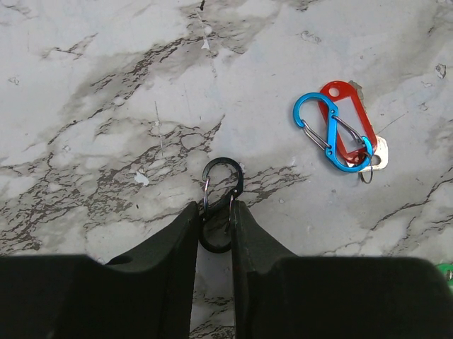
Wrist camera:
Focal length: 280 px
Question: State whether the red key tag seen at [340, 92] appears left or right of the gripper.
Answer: Right.

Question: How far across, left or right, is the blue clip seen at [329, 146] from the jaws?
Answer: Right by 6.1 cm.

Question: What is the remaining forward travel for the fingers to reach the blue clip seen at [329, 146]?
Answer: 2.4 cm.

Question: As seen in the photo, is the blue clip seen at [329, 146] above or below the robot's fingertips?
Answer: Above.

